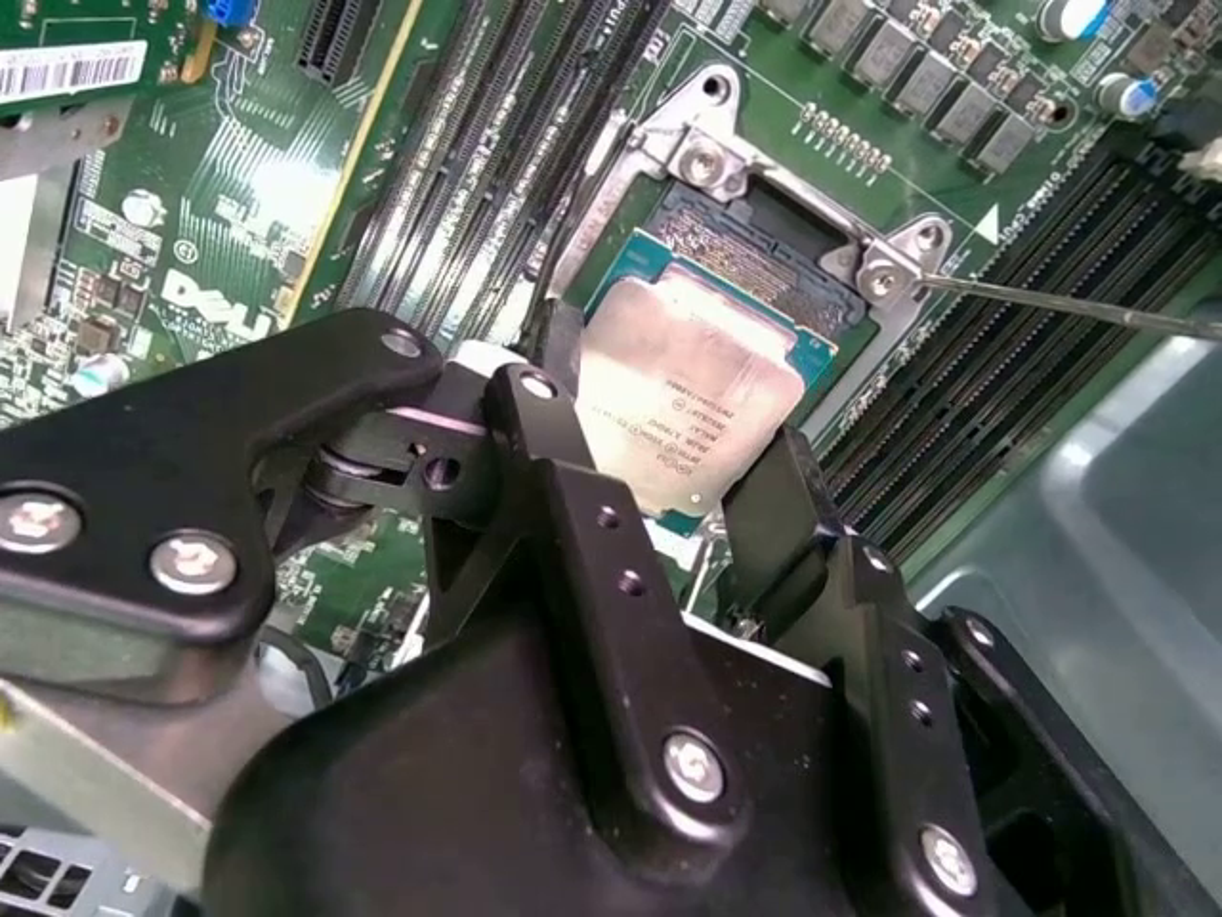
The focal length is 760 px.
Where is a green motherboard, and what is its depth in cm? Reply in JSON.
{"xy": [266, 191], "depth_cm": 16.1}
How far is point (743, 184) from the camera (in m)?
0.16
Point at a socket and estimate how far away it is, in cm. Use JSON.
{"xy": [755, 239], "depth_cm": 16.1}
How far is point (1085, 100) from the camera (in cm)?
14.9
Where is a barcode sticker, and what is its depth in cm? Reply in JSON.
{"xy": [67, 73], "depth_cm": 10.7}
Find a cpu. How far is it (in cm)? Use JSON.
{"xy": [688, 392], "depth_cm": 14.8}
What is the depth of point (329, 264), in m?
0.15
